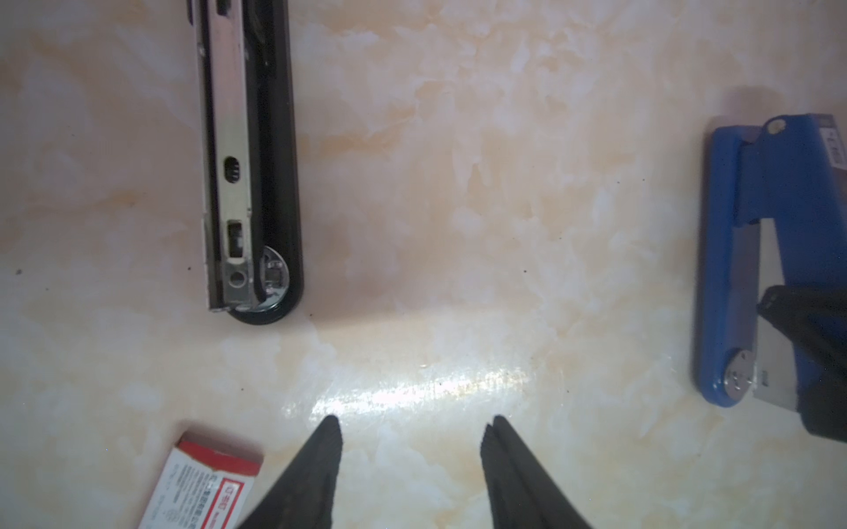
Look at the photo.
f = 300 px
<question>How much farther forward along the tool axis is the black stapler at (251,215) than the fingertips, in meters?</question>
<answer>0.044 m</answer>
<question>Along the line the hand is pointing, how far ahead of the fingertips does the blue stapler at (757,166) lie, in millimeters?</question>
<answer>90 mm</answer>
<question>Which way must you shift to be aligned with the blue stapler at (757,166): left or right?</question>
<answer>right</answer>
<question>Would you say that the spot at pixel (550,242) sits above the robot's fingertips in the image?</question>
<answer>yes</answer>
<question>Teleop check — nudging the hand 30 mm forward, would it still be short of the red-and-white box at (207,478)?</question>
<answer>no</answer>
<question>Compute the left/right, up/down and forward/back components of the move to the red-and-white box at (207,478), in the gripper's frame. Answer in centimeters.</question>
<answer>9.3 cm to the left / 5.5 cm down / 1.9 cm forward</answer>
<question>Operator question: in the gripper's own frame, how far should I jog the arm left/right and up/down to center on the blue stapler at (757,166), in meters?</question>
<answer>0.175 m to the right / 0.062 m up</answer>
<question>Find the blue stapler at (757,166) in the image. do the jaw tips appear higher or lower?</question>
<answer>lower</answer>
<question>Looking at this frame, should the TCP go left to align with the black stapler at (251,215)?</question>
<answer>yes</answer>
